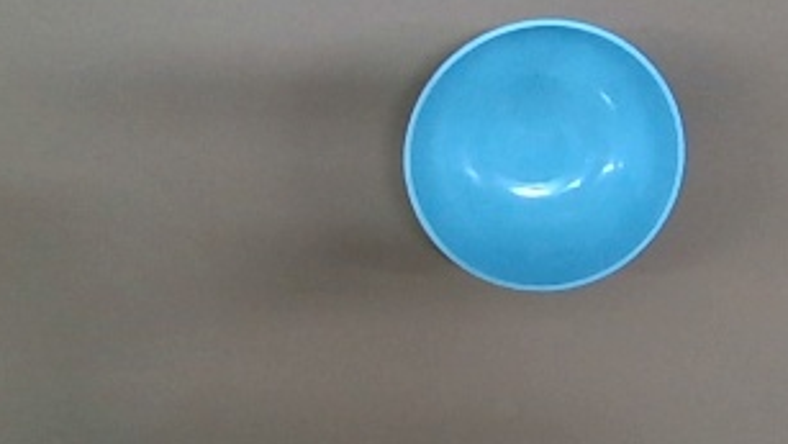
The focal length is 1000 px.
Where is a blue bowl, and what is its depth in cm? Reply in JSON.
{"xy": [542, 150], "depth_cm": 52.0}
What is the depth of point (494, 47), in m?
0.49
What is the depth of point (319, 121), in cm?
51.4
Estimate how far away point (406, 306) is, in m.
0.55
